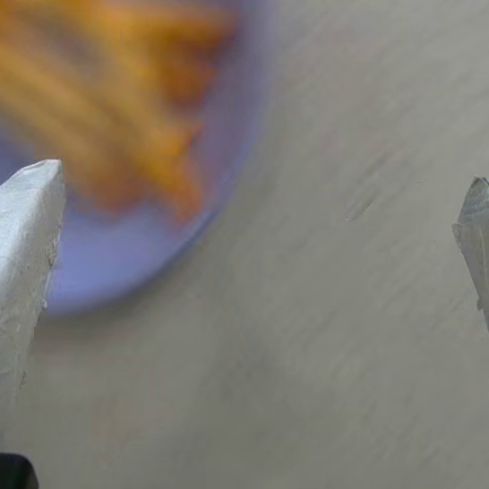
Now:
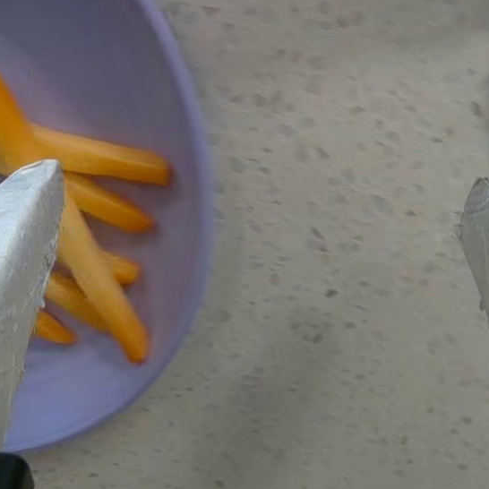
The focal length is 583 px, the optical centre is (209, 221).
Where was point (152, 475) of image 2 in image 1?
[191, 348]
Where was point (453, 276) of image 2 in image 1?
out of view
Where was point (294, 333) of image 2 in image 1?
[336, 207]
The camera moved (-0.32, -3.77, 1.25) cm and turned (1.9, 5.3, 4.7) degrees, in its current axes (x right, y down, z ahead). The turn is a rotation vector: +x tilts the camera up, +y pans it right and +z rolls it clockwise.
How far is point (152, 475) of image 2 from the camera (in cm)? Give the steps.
Match in image 1: (191, 348)
Lens distortion: small
With the camera's turn undone = (191, 348) rotated by (-1.9, -5.3, -4.7) degrees = (148, 373)
Disparity in y = 373 - 475 = -102 px
Pixels from centre = 373 - 221 = 152 px
Depth = (focal length * move down - pixels from centre * move ahead) / disparity = (583 * (-3.77) - 152 * 1.25) / (-102) = (-2197.91 - 190) / (-102) = -2387.91 / (-102) = 23.4 cm
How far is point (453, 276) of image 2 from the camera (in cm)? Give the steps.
Match in image 1: out of view, so can't triangulate
Depth by eye: about 17.3 cm
